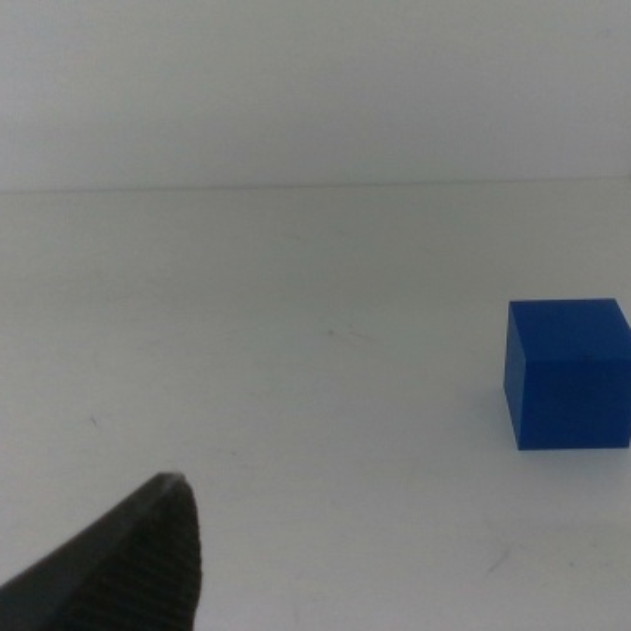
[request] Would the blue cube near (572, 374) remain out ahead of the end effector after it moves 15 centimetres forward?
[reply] Yes
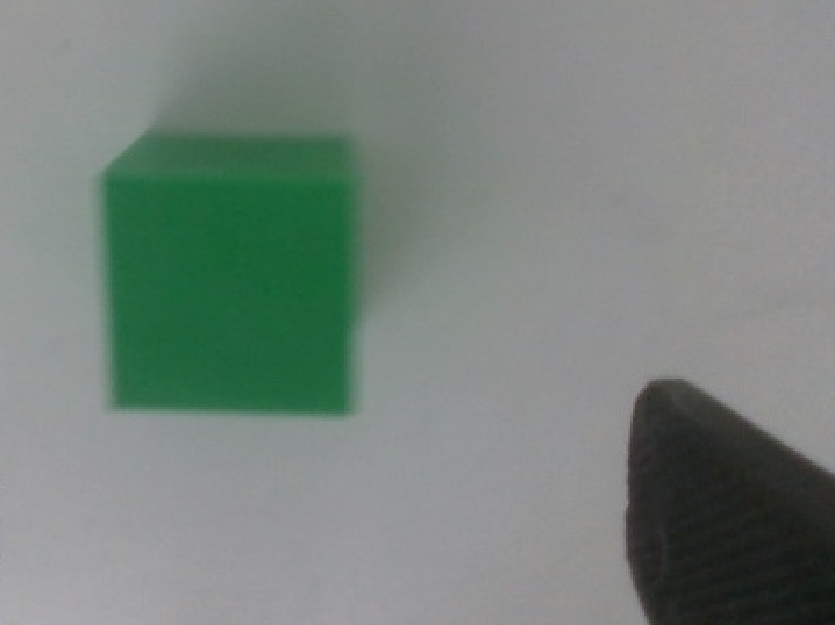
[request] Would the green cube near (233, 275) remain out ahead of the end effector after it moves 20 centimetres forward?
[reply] No
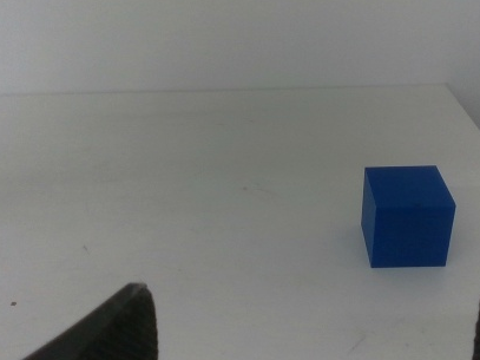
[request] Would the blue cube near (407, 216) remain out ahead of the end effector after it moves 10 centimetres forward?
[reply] Yes
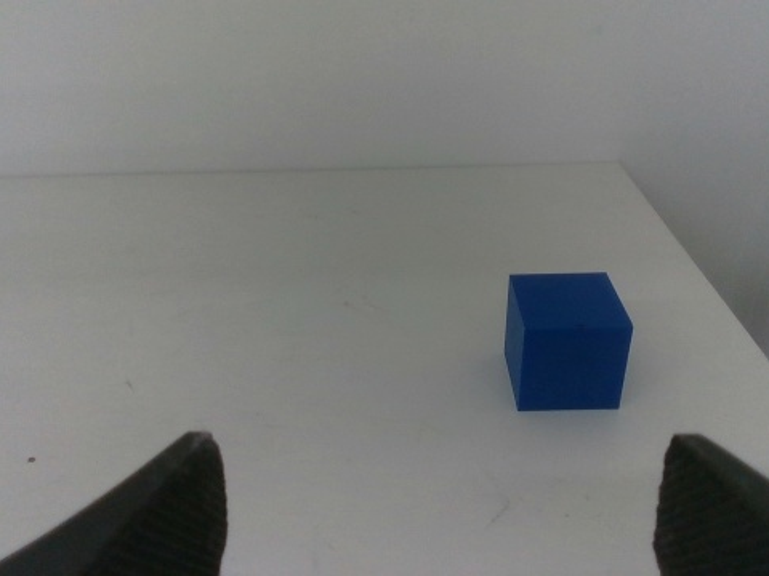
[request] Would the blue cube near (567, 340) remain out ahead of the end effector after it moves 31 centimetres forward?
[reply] No
